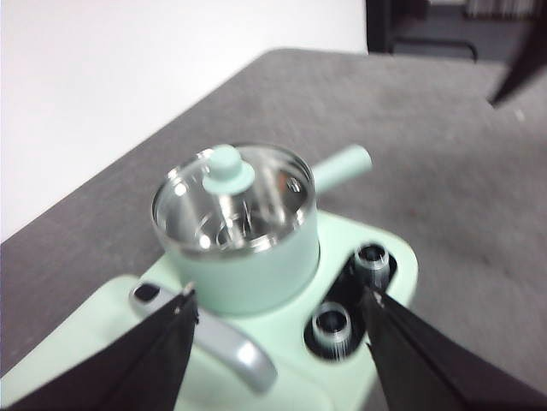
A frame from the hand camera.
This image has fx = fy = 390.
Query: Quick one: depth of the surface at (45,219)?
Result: About 625 millimeters.
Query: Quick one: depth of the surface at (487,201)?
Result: About 510 millimeters.
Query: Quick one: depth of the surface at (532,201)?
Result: About 497 millimeters.
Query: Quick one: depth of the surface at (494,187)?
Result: About 525 millimeters.
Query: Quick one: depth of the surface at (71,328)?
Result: About 358 millimeters.
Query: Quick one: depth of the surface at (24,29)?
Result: About 551 millimeters.
